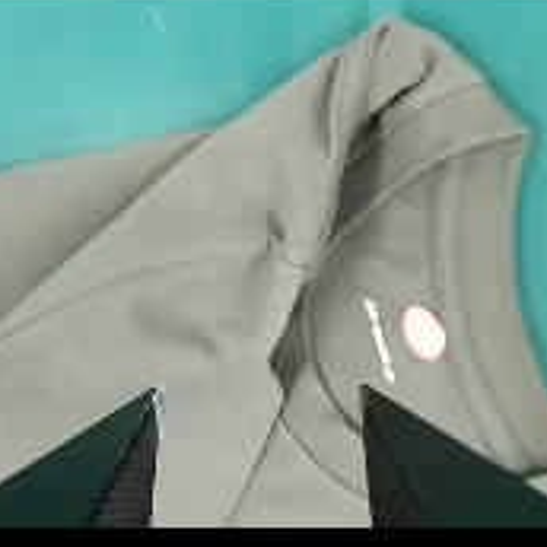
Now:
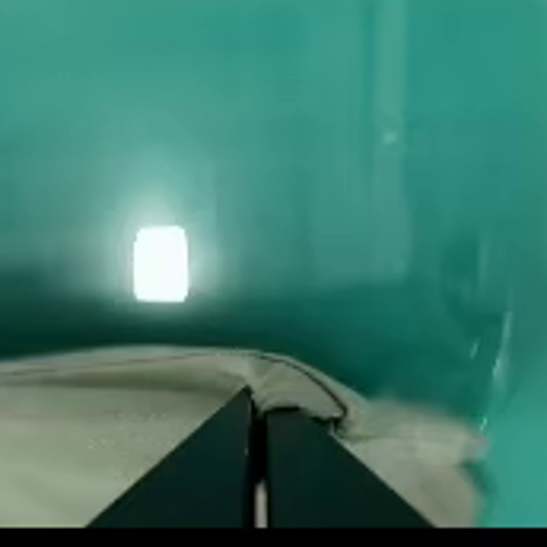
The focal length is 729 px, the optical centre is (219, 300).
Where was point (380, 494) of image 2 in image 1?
on the gripper
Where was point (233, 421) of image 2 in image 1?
on the gripper
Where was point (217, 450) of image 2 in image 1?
on the gripper
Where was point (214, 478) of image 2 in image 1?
on the gripper
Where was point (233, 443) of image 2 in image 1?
on the gripper
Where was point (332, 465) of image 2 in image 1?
on the gripper
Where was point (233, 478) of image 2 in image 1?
on the gripper
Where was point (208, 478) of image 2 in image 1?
on the gripper
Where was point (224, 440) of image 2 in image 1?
on the gripper
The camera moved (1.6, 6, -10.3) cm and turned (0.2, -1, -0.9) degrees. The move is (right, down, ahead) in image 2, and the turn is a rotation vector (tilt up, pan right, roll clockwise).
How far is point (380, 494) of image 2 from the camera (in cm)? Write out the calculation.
Same point in image 1: it moves with the camera, so can't triangulate
Depth ≈ 11.6 cm
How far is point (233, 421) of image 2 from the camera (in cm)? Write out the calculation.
Same point in image 1: it moves with the camera, so can't triangulate
Depth ≈ 14.6 cm
